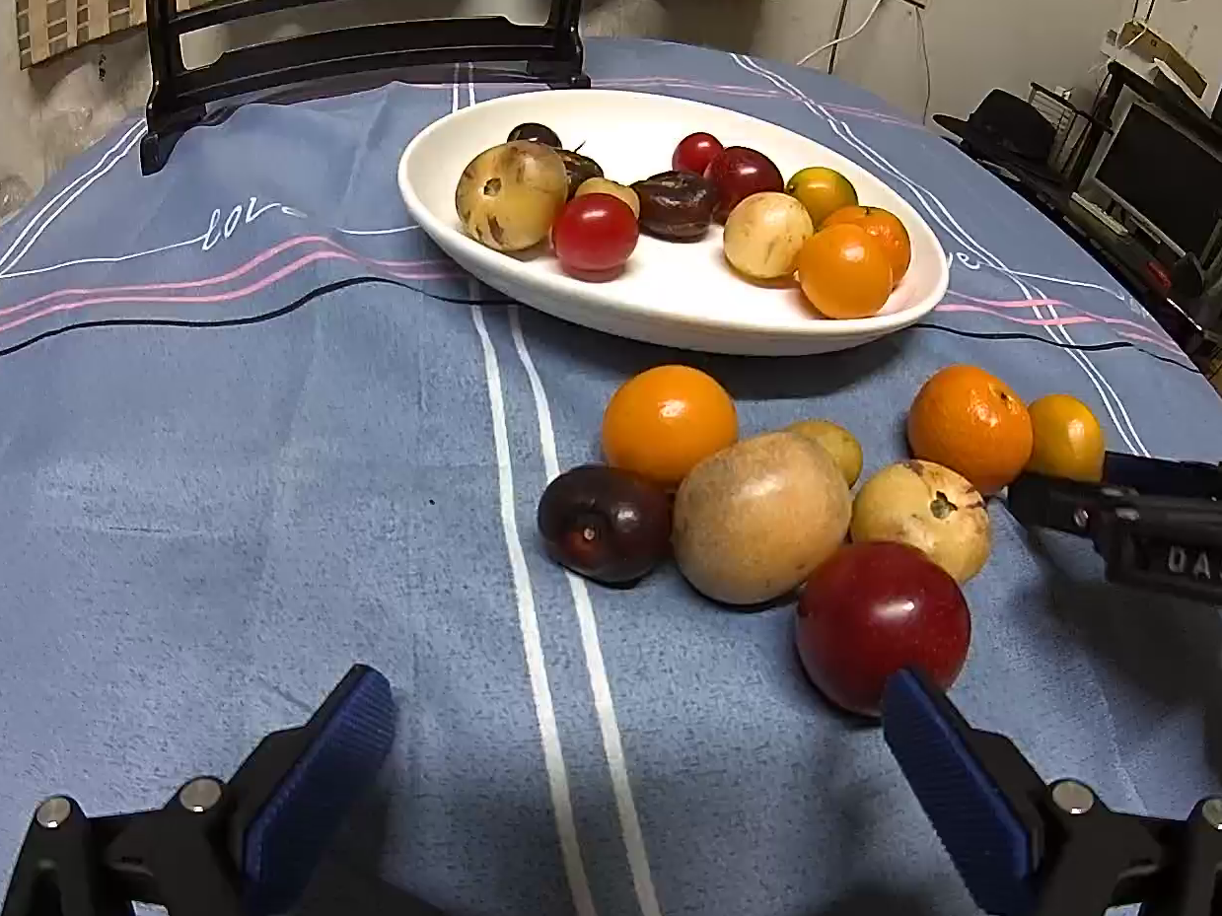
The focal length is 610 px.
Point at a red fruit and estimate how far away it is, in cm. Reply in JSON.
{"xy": [880, 625], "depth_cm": 11.2}
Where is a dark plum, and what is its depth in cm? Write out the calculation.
Pixel: (606, 522)
Edges: (537, 504), (669, 545)
Size in pixels = √((669 - 537)² + (545 - 504)²) = 138 px
True size ≈ 3.2 cm
Depth = focal length · true size / size in pixels = 610 · 3.2 / 138 = 14.1 cm
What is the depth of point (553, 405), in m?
0.179
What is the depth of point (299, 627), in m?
0.126
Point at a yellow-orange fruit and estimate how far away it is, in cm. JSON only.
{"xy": [1062, 438], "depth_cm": 18.2}
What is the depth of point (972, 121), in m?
0.977
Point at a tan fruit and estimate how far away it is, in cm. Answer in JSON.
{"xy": [756, 517], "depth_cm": 12.8}
